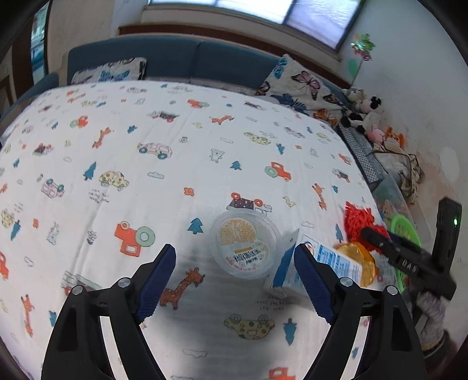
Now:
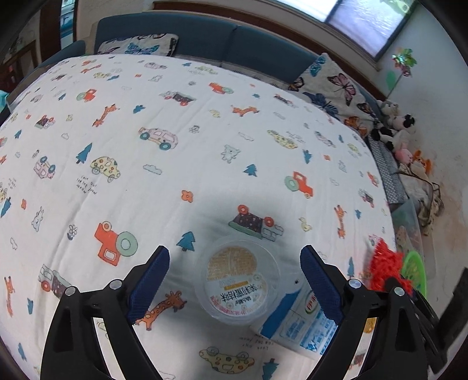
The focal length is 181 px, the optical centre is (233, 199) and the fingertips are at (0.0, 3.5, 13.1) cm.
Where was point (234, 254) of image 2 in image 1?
[237, 225]
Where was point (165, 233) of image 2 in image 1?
[177, 222]
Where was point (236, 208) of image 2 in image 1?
[230, 195]
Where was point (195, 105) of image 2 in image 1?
[180, 120]
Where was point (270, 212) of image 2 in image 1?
[258, 196]
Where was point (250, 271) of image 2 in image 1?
[251, 239]
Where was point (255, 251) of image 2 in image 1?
[253, 222]
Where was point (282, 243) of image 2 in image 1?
[273, 217]
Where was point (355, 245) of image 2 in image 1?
[338, 213]
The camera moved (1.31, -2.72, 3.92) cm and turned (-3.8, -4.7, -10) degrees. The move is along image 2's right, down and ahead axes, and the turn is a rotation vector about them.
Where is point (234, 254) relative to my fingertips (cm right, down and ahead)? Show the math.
Match in image 1: (237, 225)
Lens distortion: small
With the camera's turn undone = (237, 225) rotated by (3.8, 4.7, 10) degrees = (248, 215)
Disparity in y = 215 - 254 = -39 px
Pixels from centre = 215 - 199 = 16 px
Depth = (focal length * move down - pixels from centre * move ahead) / disparity = (181 * (-2.72) - 16 * 3.92) / (-39) = (-492.32 - 62.72) / (-39) = -555.04 / (-39) = 14.2 cm
Right of the camera: about 0.1 cm
Down from the camera: about 4.5 cm
From the fingertips = (right, down, depth) - fingertips = (0.1, 4.5, 14.2) - (0.0, 3.5, 13.1) = (0.1, 1.0, 1.1) cm
Would the fingertips close on that exact spot? maybe
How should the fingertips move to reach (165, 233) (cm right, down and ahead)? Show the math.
Match in image 1: (177, 222)
Lens distortion: small
With the camera's turn undone = (177, 222) rotated by (3.8, 4.7, 10) degrees = (191, 201)
Disparity in y = 201 - 233 = -32 px
Pixels from centre = 201 - 199 = 2 px
Depth = (focal length * move down - pixels from centre * move ahead) / disparity = (181 * (-2.72) - 2 * 3.92) / (-32) = (-492.32 - 7.84) / (-32) = -500.16 / (-32) = 15.6 cm
Right of the camera: about -6.2 cm
Down from the camera: about 3.2 cm
From the fingertips = (right, down, depth) - fingertips = (-6.2, 3.2, 15.6) - (0.0, 3.5, 13.1) = (-6.2, -0.3, 2.5) cm
Would the fingertips close on that exact spot? no
